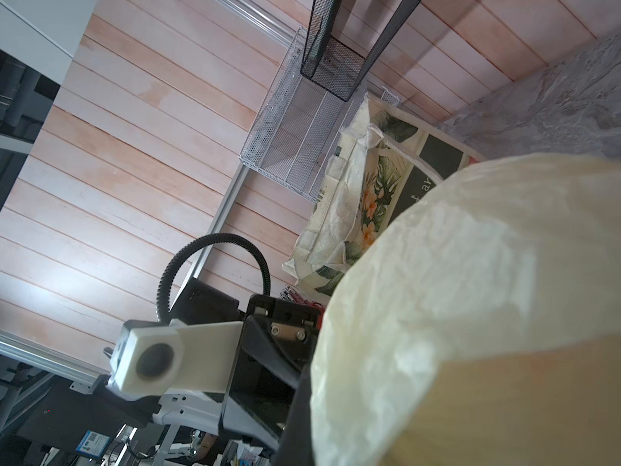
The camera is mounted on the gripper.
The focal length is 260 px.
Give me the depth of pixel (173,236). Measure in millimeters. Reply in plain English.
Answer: The camera is 754 mm from pixel (173,236).
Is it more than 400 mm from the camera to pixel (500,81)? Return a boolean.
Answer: True
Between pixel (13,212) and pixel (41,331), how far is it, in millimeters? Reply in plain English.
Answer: My estimate is 310 mm.
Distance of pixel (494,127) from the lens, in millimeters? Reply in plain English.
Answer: 479 mm, roughly.
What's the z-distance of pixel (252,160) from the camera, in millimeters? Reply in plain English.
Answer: 676 mm from the camera.
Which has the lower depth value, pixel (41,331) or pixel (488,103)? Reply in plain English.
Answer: Pixel (488,103), by the look of it.
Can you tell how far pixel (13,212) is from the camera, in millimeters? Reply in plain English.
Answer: Pixel (13,212) sits about 696 mm away.
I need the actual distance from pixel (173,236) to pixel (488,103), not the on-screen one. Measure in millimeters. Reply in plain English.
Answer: Roughly 837 mm.
